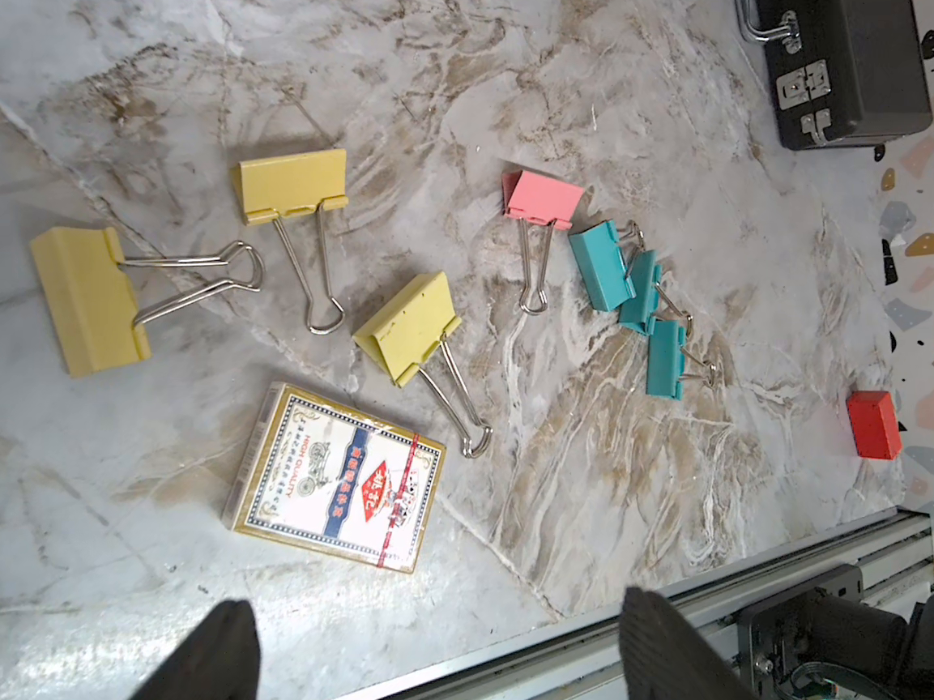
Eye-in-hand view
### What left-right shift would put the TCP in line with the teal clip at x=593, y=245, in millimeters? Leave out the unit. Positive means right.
+96

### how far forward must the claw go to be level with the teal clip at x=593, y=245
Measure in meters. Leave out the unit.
0.259

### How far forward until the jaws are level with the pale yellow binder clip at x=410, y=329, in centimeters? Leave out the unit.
17.3

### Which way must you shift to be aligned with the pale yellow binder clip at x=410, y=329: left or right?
left

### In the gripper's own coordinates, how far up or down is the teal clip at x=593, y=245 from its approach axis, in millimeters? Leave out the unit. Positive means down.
+30

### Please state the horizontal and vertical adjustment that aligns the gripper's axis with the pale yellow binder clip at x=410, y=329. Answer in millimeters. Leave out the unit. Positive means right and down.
(-14, +39)

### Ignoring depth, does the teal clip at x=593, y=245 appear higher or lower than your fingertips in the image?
higher

